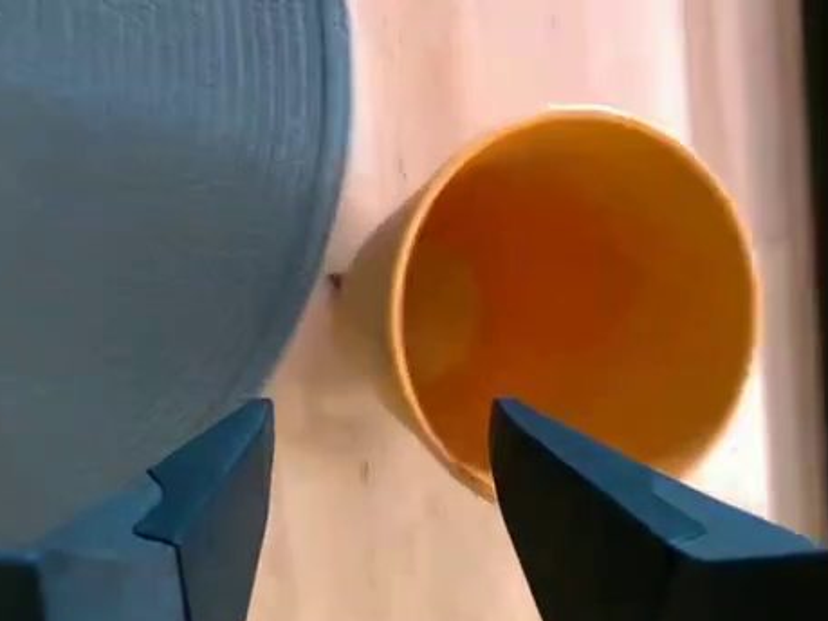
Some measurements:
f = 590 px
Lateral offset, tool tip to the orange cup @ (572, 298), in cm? 6.0 centimetres right
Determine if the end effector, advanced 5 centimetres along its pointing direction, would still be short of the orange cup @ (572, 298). yes
